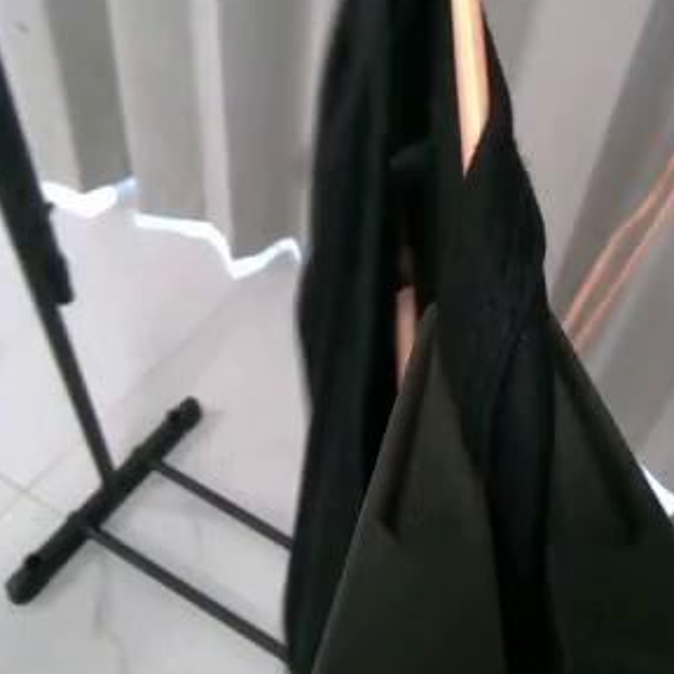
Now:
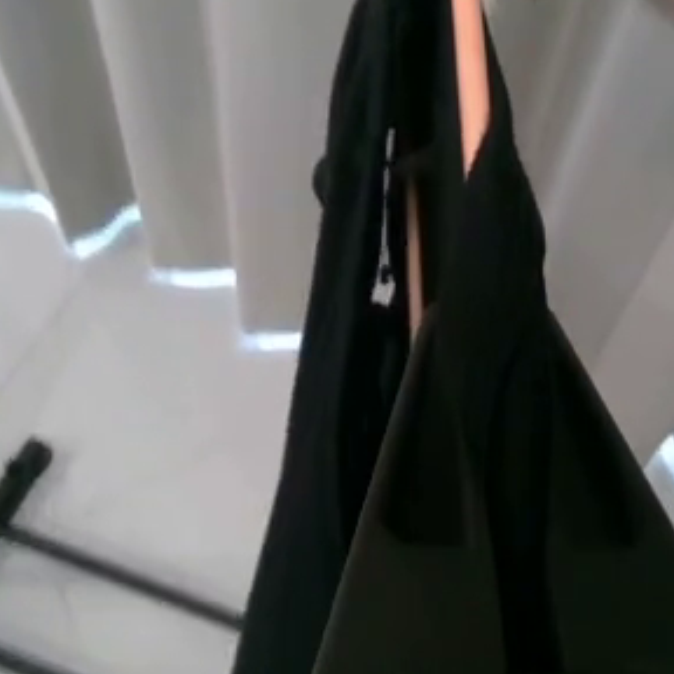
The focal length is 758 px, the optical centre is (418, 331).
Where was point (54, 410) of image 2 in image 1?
[209, 381]
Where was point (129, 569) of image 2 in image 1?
[254, 513]
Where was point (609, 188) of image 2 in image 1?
out of view
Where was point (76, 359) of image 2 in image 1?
[230, 342]
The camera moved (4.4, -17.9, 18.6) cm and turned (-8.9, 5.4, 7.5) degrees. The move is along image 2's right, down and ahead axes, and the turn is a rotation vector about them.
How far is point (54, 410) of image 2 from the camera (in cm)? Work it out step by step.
In image 1: (209, 381)
Lens distortion: small
With the camera's turn undone = (209, 381) rotated by (8.9, -5.4, -7.5) degrees = (131, 295)
Shift in y = 295 − 410 = -115 px
Pixels from centre = 295 − 331 = -36 px
Depth = (focal length × move down − pixels from centre × move ahead) ÷ shift = (758 × (-17.9) − (-36) × 18.6) ÷ (-115) = (-13568.2 − (-669.6)) ÷ (-115) = -12898.6 ÷ (-115) = 112.2 cm
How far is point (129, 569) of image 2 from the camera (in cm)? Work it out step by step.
In image 1: (254, 513)
Lens distortion: small
With the camera's turn undone = (254, 513) rotated by (8.9, -5.4, -7.5) degrees = (201, 419)
Shift in y = 419 − 569 = -150 px
Pixels from centre = 419 − 331 = 88 px
Depth = (focal length × move down − pixels from centre × move ahead) ÷ shift = (758 × (-17.9) − 88 × 18.6) ÷ (-150) = (-13568.2 − 1636.8) ÷ (-150) = -15205 ÷ (-150) = 101.4 cm
